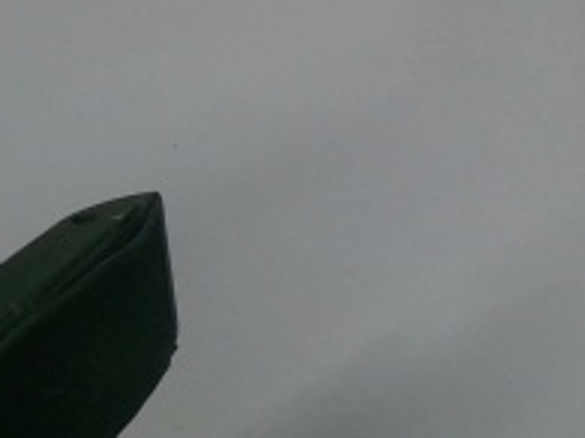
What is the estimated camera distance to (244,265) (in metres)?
0.159

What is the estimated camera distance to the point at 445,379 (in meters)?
0.138

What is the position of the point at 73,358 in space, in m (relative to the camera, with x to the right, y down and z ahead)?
(-0.022, 0.014, 0.075)

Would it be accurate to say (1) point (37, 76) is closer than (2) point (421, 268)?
No

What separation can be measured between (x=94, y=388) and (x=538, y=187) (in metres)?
0.127

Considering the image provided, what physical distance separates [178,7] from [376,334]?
0.133m

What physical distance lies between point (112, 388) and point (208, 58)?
140 millimetres

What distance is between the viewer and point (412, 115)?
0.607ft

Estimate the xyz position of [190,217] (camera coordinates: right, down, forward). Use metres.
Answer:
(-0.024, -0.001, 0.169)

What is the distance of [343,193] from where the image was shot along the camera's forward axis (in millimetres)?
170

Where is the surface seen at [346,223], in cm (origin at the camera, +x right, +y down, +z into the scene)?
(1.4, 0.1, 16.4)

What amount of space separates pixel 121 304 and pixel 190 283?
0.247ft

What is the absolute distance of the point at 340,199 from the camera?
6.66 inches

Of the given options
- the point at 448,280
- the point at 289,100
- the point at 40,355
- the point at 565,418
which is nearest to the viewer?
the point at 40,355

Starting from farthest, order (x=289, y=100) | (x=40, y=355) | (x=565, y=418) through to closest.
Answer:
(x=289, y=100) → (x=565, y=418) → (x=40, y=355)

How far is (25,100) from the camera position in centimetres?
19.7

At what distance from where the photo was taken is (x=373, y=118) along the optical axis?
18.5 cm

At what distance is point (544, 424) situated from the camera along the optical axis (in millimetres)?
130

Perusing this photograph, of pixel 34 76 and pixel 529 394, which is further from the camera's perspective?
pixel 34 76

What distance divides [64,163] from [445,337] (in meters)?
0.108

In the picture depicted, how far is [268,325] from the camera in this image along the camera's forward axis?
14.9 cm

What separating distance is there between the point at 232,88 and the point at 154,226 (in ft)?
0.370

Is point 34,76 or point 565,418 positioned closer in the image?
point 565,418
